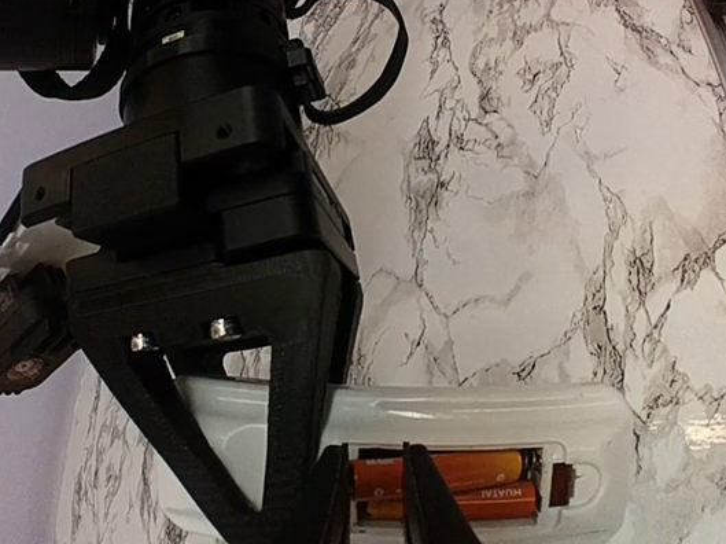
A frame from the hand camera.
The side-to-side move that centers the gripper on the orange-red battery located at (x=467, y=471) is 22 mm to the right.
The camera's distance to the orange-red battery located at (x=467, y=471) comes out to 97 mm.
